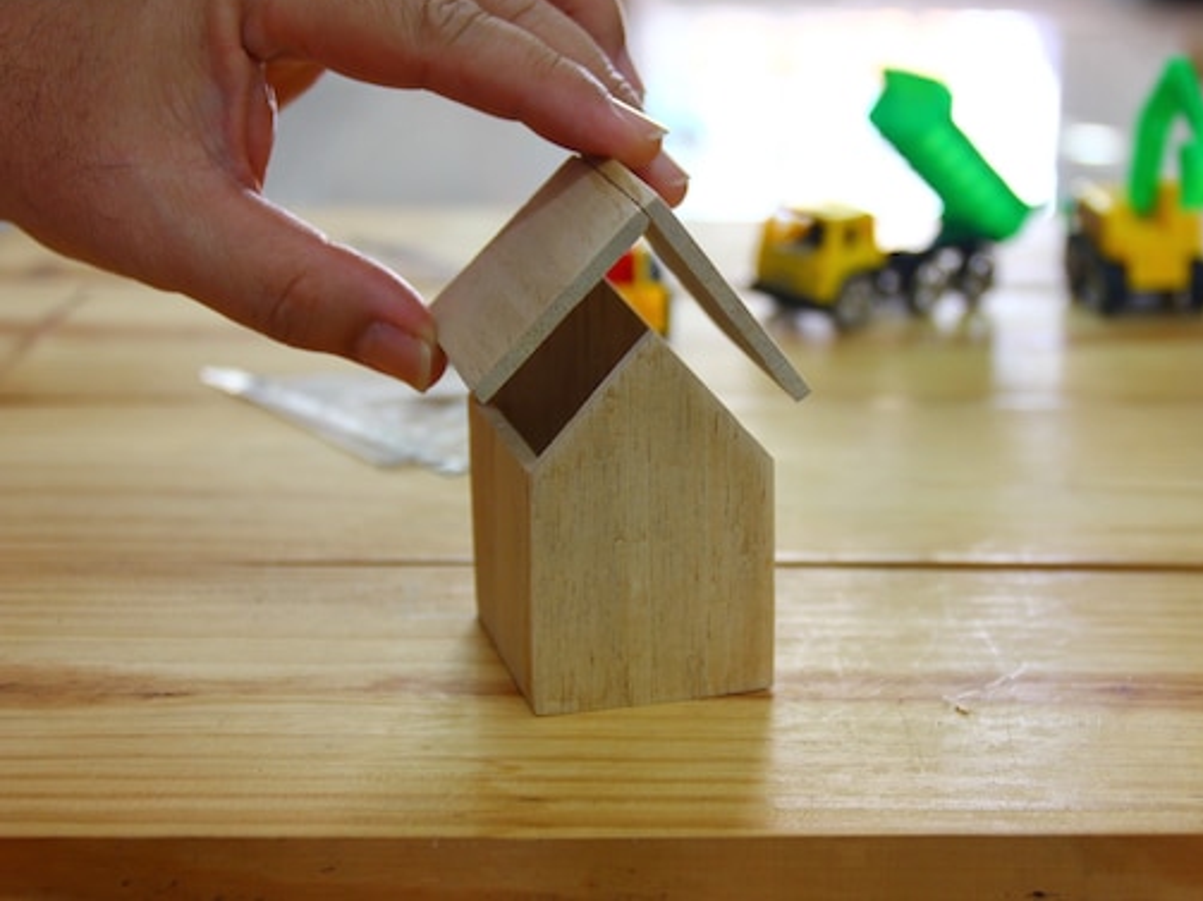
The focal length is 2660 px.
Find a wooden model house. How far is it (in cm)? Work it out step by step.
Position in the image: (611, 460)
Edges: (558, 173), (654, 699)
Apparent span = √((654 − 558)² + (699 − 173)²) = 535 px
Real span ≈ 13.2 cm
Distance from the camera = focal length × real span ÷ apparent span = 2660 × 13.2 ÷ 535 = 65.6 cm
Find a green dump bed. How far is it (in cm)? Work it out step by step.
Position in the image: (945, 158)
Edges: (886, 70), (1005, 240)
Apparent span = √((1005 − 886)² + (240 − 70)²) = 208 px
Real span ≈ 7.8 cm
Distance from the camera = focal length × real span ÷ apparent span = 2660 × 7.8 ÷ 208 = 99.8 cm
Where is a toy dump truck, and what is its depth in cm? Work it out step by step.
Position in the image: (850, 240)
Edges: (790, 307), (979, 154)
Apparent span = √((979 − 790)² + (307 − 154)²) = 243 px
Real span ≈ 9.1 cm
Distance from the camera = focal length × real span ÷ apparent span = 2660 × 9.1 ÷ 243 = 99.6 cm
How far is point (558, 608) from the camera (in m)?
0.65
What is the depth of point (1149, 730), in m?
0.65
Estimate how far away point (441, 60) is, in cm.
67.9
